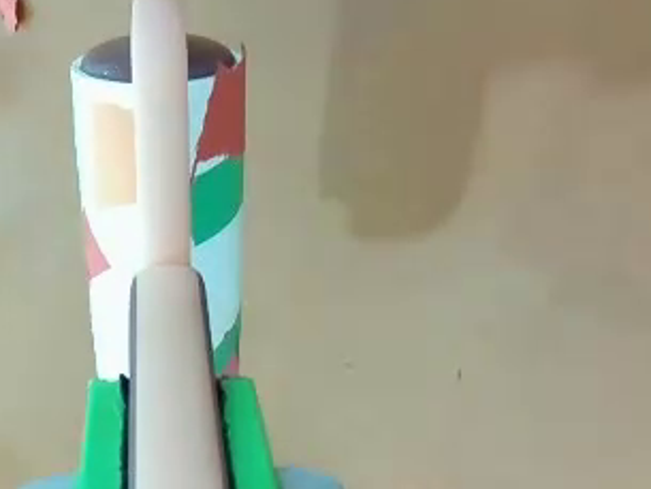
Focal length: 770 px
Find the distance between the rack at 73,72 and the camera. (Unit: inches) No rack in view
What is the distance between the camera and the table at 615,152, in inches? 9.5
